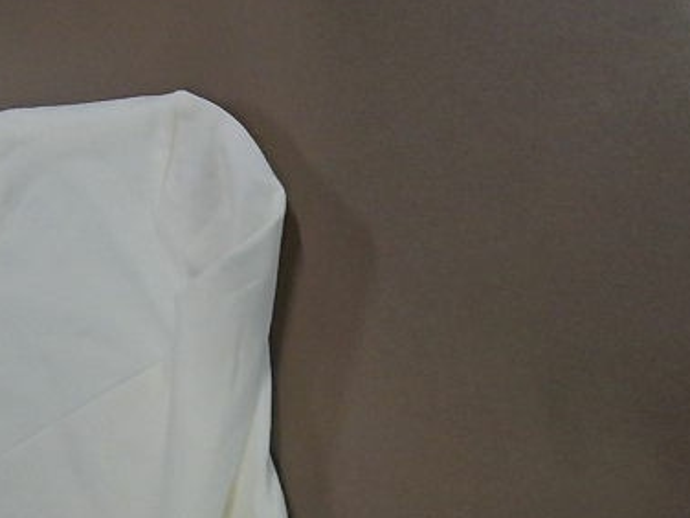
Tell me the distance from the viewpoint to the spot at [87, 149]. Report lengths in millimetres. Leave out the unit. 384
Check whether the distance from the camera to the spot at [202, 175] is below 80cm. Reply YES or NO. YES.
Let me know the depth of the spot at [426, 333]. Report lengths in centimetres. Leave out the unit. 30.2
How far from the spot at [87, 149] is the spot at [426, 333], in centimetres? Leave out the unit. 18.3
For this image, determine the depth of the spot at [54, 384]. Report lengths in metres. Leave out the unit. 0.371
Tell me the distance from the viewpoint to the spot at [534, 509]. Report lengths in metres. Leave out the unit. 0.276
